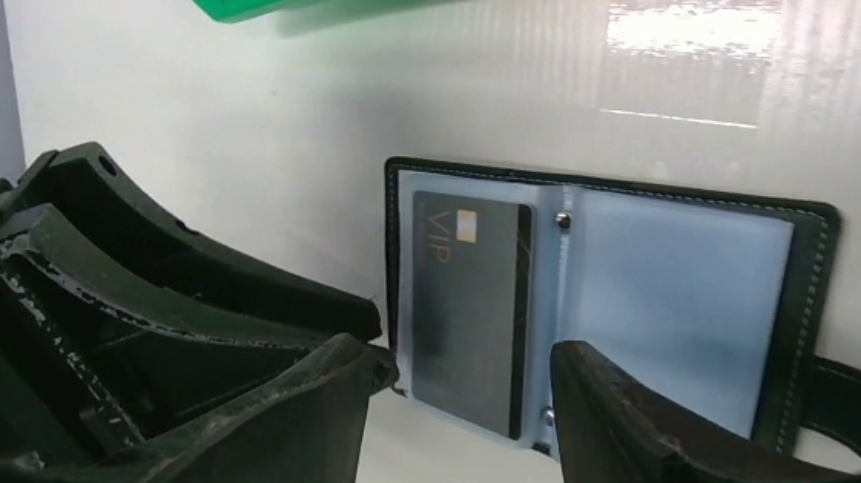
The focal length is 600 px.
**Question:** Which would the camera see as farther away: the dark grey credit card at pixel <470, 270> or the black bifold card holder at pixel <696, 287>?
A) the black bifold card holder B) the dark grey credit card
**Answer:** B)

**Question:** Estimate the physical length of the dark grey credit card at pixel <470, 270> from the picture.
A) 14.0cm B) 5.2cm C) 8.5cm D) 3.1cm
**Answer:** C)

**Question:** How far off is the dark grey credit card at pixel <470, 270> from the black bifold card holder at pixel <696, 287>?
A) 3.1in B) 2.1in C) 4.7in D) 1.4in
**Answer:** A)

